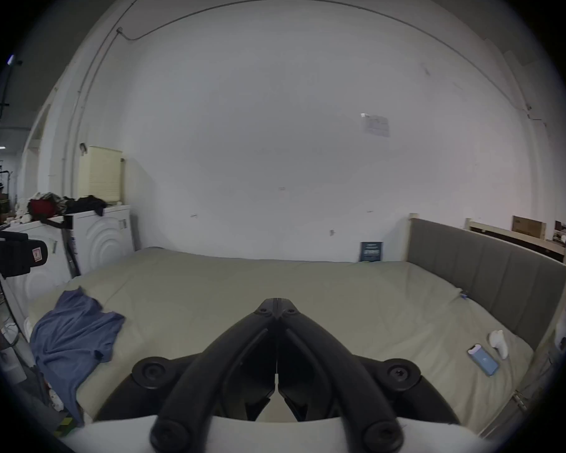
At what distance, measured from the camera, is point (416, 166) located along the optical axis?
1.065 meters

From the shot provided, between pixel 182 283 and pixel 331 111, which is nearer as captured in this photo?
pixel 182 283

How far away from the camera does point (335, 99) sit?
1017 millimetres

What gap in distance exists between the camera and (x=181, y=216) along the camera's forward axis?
3.927ft

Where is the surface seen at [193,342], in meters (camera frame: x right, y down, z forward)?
(-0.253, 0.332, 0.394)

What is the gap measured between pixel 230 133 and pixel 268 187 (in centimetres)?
46.9

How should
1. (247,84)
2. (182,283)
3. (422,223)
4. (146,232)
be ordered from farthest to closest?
(146,232), (247,84), (422,223), (182,283)

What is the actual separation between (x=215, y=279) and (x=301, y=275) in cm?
43.5

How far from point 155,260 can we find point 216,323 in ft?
2.411

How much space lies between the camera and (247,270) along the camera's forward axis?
3.088 ft

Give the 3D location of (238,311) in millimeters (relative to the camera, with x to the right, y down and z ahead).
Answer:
(-157, 303, 574)

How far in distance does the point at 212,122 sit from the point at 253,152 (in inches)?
16.01

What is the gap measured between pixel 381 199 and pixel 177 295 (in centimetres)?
131.9

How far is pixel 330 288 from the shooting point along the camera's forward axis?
2.489ft

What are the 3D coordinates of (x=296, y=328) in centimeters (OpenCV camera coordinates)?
(0.7, 4.8, 7.5)

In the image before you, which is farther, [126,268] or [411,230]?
[411,230]

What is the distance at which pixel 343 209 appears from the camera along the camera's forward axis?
3.756 ft

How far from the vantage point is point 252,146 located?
1.099 m

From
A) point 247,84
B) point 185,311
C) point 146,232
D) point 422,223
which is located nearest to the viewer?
point 185,311

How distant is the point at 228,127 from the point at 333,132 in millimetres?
721

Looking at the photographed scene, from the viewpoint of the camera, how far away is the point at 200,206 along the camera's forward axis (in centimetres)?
117.8

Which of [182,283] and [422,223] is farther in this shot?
[422,223]

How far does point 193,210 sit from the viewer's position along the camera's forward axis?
1.185 m
